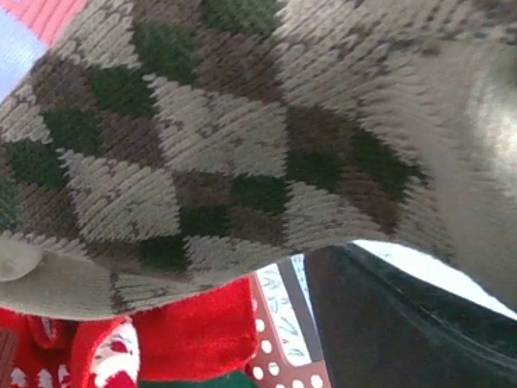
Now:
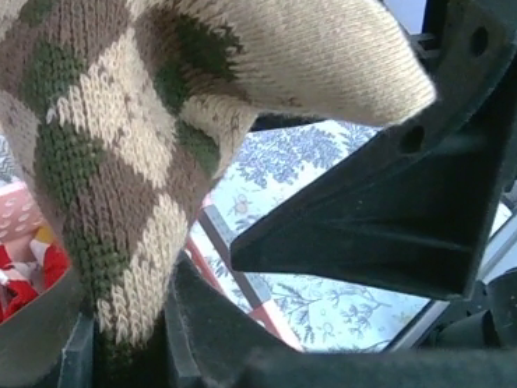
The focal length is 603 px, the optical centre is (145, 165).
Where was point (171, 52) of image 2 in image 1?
moved
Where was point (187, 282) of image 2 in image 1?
on the gripper
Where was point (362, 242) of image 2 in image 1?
moved
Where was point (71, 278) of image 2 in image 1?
on the gripper
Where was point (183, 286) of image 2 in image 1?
on the gripper
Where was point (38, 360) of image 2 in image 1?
on the gripper
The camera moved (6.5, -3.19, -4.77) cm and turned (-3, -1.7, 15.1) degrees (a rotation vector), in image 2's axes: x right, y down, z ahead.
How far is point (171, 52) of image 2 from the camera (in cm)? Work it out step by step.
Match in image 1: it moved, so can't triangulate
Depth by eye ~ 10.5 cm
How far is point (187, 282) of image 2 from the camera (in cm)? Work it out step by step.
Match in image 1: it moves with the camera, so can't triangulate
Depth by eye ~ 10.5 cm
